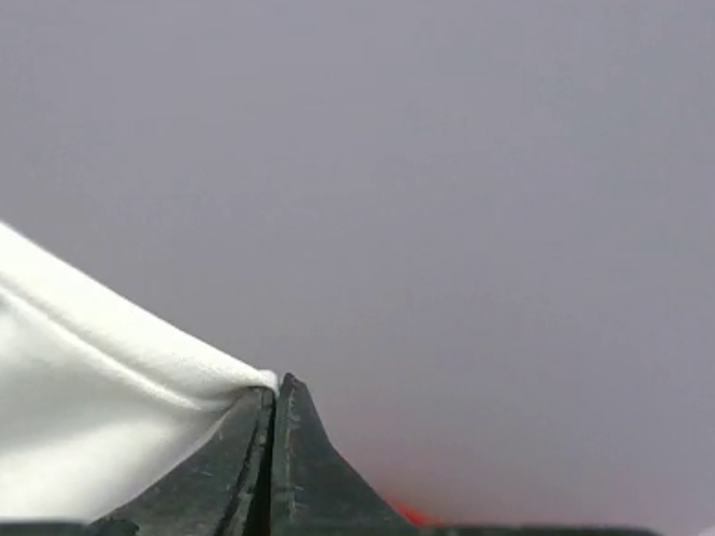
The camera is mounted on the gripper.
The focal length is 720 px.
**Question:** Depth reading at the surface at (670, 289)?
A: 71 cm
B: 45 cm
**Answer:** B

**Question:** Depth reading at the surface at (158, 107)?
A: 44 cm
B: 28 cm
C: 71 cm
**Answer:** A

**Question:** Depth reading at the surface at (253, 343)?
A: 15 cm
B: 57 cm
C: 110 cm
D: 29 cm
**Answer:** B

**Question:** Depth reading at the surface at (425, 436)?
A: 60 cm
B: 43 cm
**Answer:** A

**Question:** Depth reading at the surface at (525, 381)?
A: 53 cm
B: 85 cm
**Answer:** A

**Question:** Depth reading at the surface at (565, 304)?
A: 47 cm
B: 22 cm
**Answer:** A

